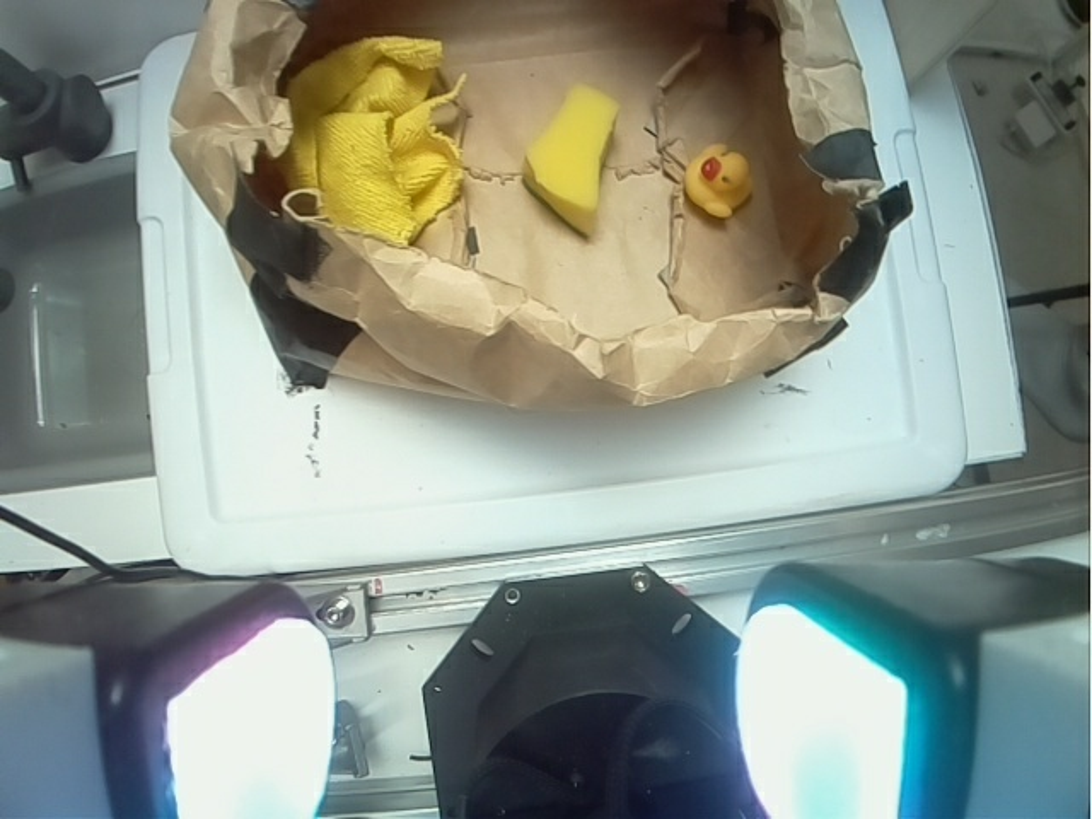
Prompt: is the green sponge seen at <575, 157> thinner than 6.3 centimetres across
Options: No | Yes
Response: Yes

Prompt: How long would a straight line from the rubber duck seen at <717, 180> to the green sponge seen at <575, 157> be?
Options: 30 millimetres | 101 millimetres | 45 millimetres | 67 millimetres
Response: 67 millimetres

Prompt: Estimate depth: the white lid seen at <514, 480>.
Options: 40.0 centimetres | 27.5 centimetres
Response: 27.5 centimetres

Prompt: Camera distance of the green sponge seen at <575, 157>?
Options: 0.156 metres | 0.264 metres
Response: 0.264 metres

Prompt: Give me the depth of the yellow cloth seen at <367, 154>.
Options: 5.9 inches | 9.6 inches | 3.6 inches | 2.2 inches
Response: 9.6 inches

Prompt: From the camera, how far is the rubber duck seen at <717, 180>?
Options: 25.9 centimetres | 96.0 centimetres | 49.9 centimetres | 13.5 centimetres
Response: 25.9 centimetres

